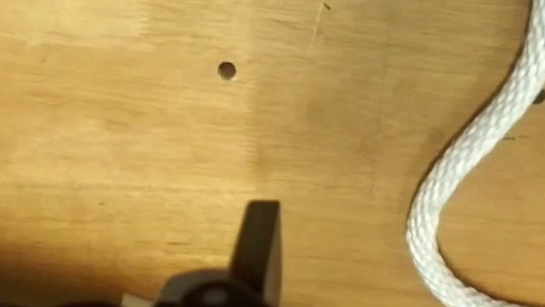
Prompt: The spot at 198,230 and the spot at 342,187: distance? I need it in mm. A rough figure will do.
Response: 87 millimeters

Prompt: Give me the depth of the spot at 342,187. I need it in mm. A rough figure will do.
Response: 384 millimeters

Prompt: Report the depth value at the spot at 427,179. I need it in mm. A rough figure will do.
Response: 369 millimeters

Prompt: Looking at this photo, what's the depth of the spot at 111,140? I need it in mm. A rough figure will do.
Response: 385 millimeters

